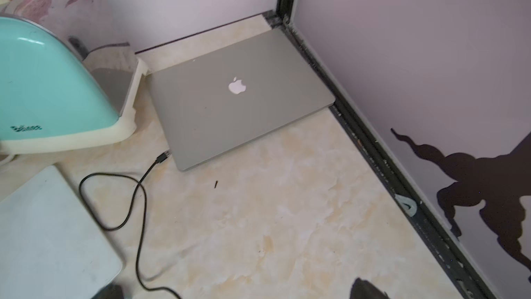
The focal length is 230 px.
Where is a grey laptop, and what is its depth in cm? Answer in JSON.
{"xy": [227, 96], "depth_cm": 45.4}
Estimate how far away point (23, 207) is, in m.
0.362
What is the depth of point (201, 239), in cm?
35.0
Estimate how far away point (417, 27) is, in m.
0.332
